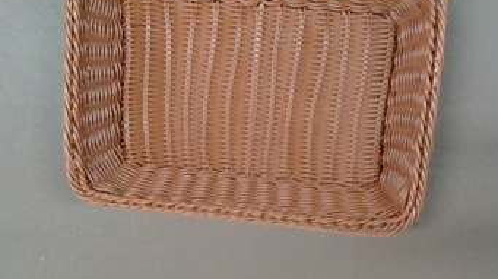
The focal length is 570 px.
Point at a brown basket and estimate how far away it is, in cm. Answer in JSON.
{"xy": [256, 86], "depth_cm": 57.6}
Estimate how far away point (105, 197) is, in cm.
54.9
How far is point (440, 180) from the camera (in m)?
0.59
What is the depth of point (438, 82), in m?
0.51
